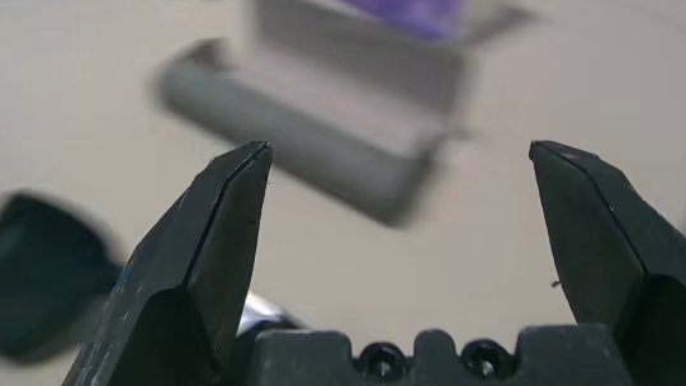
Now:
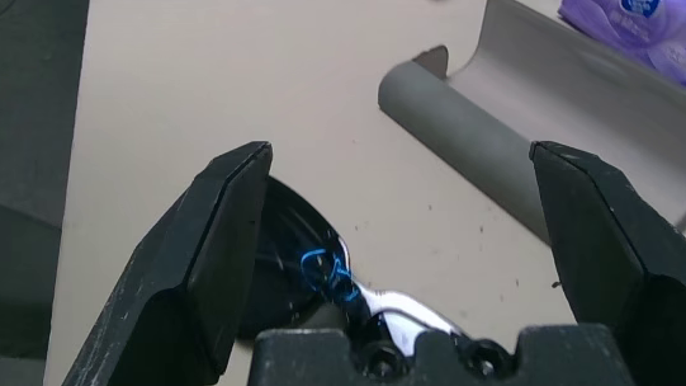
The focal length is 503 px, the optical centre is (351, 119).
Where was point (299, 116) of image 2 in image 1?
[75, 132]
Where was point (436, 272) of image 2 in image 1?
hidden
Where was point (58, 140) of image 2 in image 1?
out of view
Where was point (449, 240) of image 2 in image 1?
hidden
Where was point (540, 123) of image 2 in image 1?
[315, 92]
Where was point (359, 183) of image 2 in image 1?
[144, 183]
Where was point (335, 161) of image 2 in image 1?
[117, 168]
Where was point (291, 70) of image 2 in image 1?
[63, 89]
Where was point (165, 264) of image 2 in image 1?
on the gripper
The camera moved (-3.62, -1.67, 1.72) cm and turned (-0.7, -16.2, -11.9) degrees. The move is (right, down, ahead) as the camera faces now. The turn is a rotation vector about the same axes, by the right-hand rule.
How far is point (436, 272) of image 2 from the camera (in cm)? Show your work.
Same point in image 1: hidden, so can't triangulate
Estimated depth ≈ 20.5 cm
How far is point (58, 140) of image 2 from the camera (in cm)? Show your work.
Same point in image 1: out of view, so can't triangulate
Estimated depth ≈ 130.0 cm
